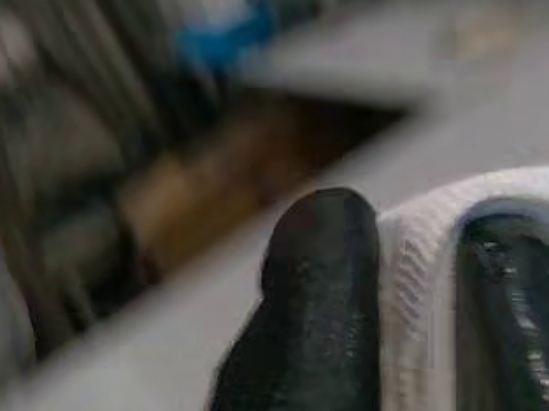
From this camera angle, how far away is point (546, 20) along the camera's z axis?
2.701 feet

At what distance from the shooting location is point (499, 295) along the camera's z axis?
71mm

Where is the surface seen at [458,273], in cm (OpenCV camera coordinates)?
(2.1, 0.8, 8.1)

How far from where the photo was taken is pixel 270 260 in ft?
0.273

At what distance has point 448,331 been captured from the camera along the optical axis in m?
0.083

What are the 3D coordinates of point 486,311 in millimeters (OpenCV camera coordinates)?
(22, 11, 71)

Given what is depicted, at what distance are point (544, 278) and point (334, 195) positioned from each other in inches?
1.15

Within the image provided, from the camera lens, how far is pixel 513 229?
3.15 inches

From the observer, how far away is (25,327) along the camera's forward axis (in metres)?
1.190

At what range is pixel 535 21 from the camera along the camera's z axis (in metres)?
0.838

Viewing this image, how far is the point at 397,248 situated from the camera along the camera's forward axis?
0.285 ft

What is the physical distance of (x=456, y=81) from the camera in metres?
0.808

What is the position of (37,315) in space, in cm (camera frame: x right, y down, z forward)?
(-39.0, 18.1, 122.5)
